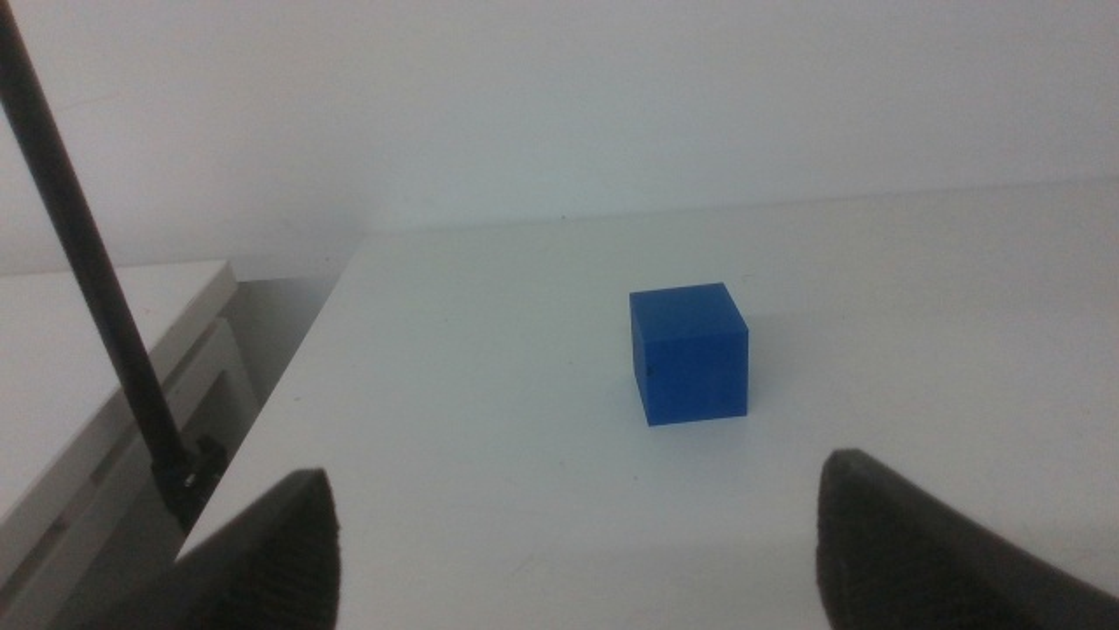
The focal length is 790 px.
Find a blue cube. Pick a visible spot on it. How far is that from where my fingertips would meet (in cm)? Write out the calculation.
Where the fingertips would meet: at (593, 509), depth ~ 11.9 cm
Blue cube: at (691, 356), depth ~ 37.8 cm
Forward = object depth - fingertip depth = 37.8 - 11.9 = 25.9 cm
Right of the fingertips ~ 5.5 cm
Down from the fingertips ~ -1.1 cm
Total distance = sqrt(forward**2 + right**2 + down**2) = sqrt(25.9**2 + 5.5**2 + (-1.1)**2) = 26.5 cm
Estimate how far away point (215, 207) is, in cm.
66.1
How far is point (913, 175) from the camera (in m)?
0.610
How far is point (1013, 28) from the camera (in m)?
0.554
